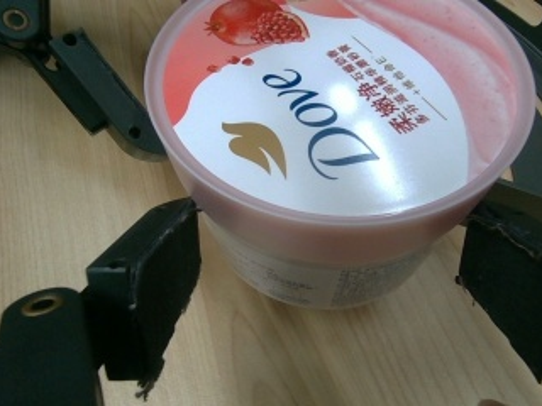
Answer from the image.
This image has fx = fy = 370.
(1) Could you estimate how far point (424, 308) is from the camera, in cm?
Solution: 16.6 cm
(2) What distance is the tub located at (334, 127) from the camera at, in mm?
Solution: 72 mm
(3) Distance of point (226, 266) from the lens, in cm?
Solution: 17.7 cm
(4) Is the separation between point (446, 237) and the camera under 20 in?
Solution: Yes
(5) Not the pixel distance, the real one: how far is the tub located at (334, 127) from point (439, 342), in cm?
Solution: 13.1 cm
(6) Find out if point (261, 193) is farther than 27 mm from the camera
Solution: Yes
